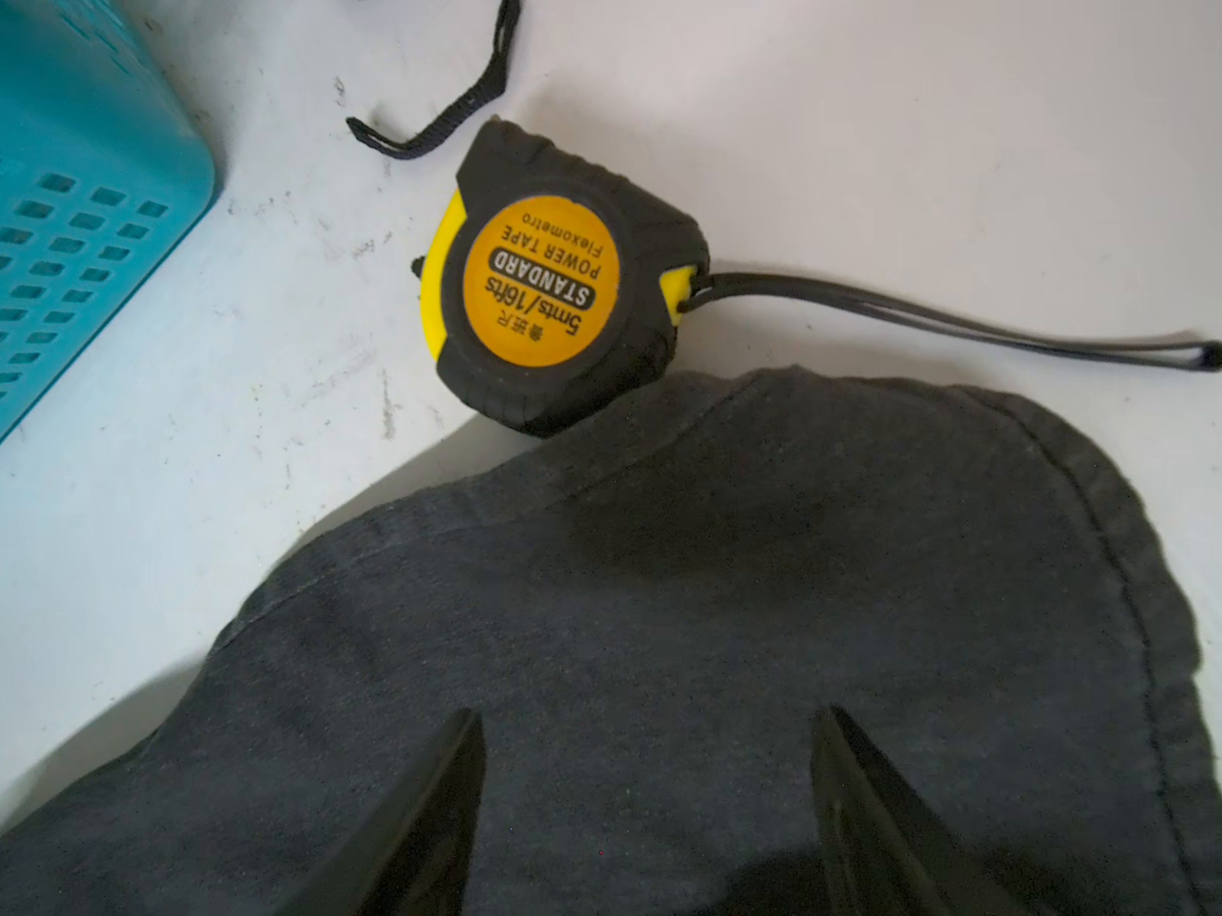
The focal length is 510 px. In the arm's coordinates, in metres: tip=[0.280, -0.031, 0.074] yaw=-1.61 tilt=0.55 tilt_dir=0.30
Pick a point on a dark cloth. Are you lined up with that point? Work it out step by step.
Dark cloth: at (768, 546)
Where the gripper would land: (675, 637)
Gap right in the image ≈ 0.028 m
Gap up in the image ≈ 0.026 m
Image right, in the arm's axes = (cos(yaw), sin(yaw)) = (cos(-1.61), sin(-1.61)) = (-0.039, -0.999)
Image up, in the arm's axes = (-sin(yaw), cos(yaw)) = (0.999, -0.039)
Move = gap right × image right + gap up × image up = 0.028 × (-0.039, -0.999) + 0.026 × (0.999, -0.039) = (0.025, -0.029) m
Target = tip + move = (0.280, -0.031) + (0.025, -0.029) = (0.305, -0.060) m
Length of the move = √(0.025² + (-0.029)²) = 0.038 m
Lined up (within 0.02 m)? 0.038 ≥ 0.02, so no
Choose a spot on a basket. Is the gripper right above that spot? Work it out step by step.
Basket: at (55, 170)
Where the gripper would land: (675, 637)
Gap right in the image ≈ -0.161 m
Gap up in the image ≈ 0.123 m
Image right, in the arm's axes = (cos(yaw), sin(yaw)) = (cos(-1.61), sin(-1.61)) = (-0.039, -0.999)
Image up, in the arm's axes = (-sin(yaw), cos(yaw)) = (0.999, -0.039)
Move = gap right × image right + gap up × image up = -0.161 × (-0.039, -0.999) + 0.123 × (0.999, -0.039) = (0.129, 0.156) m
Target = tip + move = (0.280, -0.031) + (0.129, 0.156) = (0.409, 0.125) m
Length of the move = √(0.129² + 0.156²) = 0.202 m
Lined up (within 0.02 m)? 0.202 ≥ 0.02, so no
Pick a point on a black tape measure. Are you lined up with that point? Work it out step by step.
Black tape measure: at (564, 269)
Where the gripper would land: (675, 637)
Gap right in the image ≈ -0.022 m
Gap up in the image ≈ 0.092 m
Image right, in the arm's axes = (cos(yaw), sin(yaw)) = (cos(-1.61), sin(-1.61)) = (-0.039, -0.999)
Image up, in the arm's axes = (-sin(yaw), cos(yaw)) = (0.999, -0.039)
Move = gap right × image right + gap up × image up = -0.022 × (-0.039, -0.999) + 0.092 × (0.999, -0.039) = (0.093, 0.018) m
Target = tip + move = (0.280, -0.031) + (0.093, 0.018) = (0.373, -0.013) m
Length of the move = √(0.093² + 0.018²) = 0.095 m
Lined up (within 0.02 m)? 0.095 ≥ 0.02, so no
